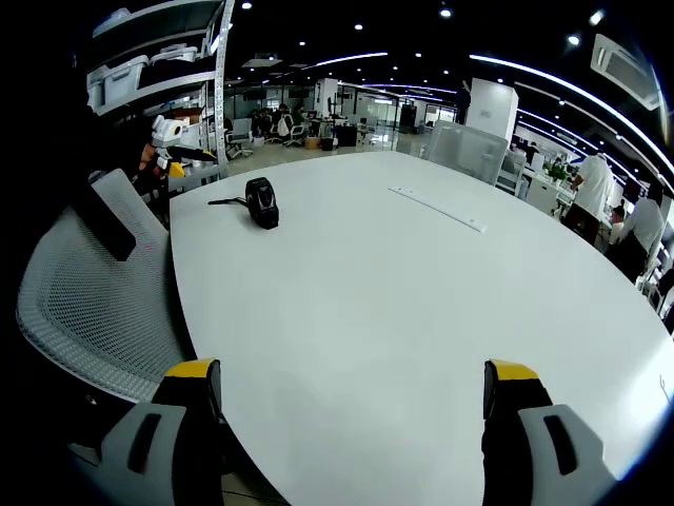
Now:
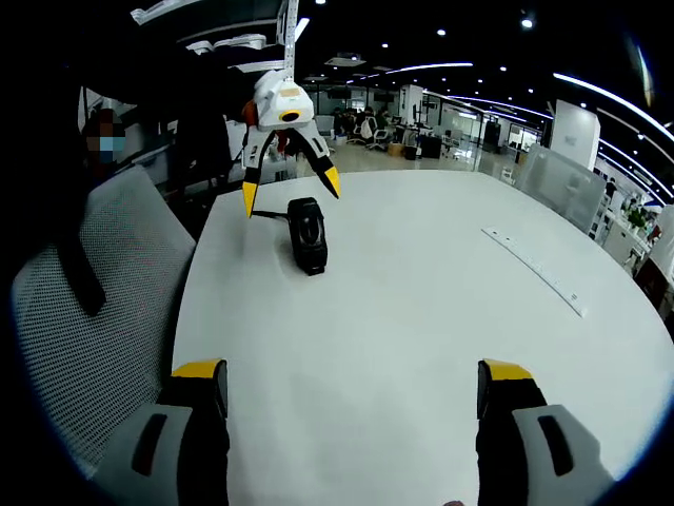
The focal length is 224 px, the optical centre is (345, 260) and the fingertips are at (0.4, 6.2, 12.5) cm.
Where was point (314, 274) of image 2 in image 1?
[271, 228]
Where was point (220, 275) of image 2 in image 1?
[199, 242]
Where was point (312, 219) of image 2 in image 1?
[267, 188]
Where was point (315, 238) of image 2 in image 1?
[270, 202]
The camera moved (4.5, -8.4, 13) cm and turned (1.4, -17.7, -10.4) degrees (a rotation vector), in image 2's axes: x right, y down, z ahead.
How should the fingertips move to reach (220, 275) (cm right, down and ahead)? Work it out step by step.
Same point in image 1: (199, 242)
Lens distortion: too large to triangulate
Estimated depth ≈ 30.3 cm
Right of the camera ≈ -19.1 cm
Down from the camera ≈ 2.3 cm
From the fingertips = (right, down, depth) − fingertips = (-19.1, 2.3, 30.3) − (0.4, 6.2, 12.5) = (-19.5, -3.9, 17.8) cm
Between the fingers? no
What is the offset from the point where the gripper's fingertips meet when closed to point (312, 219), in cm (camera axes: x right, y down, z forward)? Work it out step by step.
Same point in image 1: (267, 188)
Lens distortion: too large to triangulate
Estimated depth ≈ 29.5 cm
Right of the camera ≈ -4.5 cm
Down from the camera ≈ -5.4 cm
From the fingertips = (right, down, depth) − fingertips = (-4.5, -5.4, 29.5) − (0.4, 6.2, 12.5) = (-4.9, -11.6, 17.0) cm
Between the fingers? no
